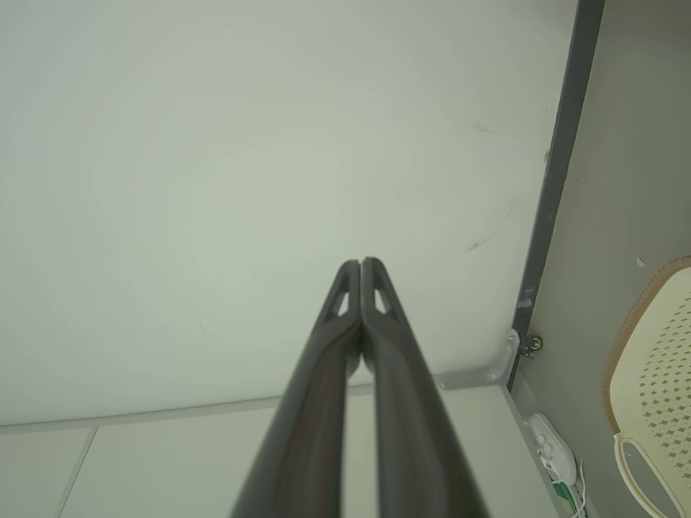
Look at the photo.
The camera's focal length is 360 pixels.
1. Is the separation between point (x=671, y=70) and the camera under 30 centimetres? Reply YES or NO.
NO.
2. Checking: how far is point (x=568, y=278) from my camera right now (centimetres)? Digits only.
73.4
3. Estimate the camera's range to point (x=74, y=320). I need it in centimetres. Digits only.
75.6
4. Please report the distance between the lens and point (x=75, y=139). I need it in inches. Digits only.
21.5
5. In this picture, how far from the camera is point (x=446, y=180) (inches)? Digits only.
26.4
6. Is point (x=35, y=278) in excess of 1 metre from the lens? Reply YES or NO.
NO.
